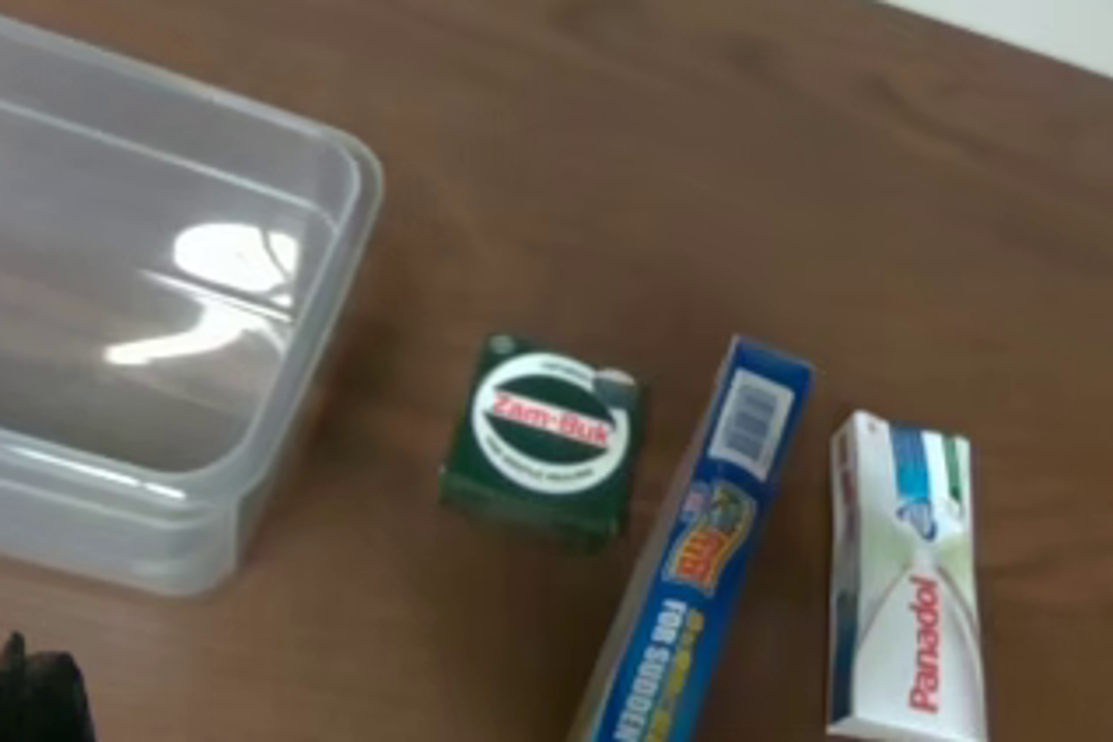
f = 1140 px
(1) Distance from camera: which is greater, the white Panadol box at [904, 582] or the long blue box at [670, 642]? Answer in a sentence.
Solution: The white Panadol box, it's more distant.
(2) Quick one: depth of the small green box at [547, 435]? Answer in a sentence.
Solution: Its depth is about 397 mm.
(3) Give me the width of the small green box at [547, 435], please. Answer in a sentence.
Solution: It's about 61 mm across.
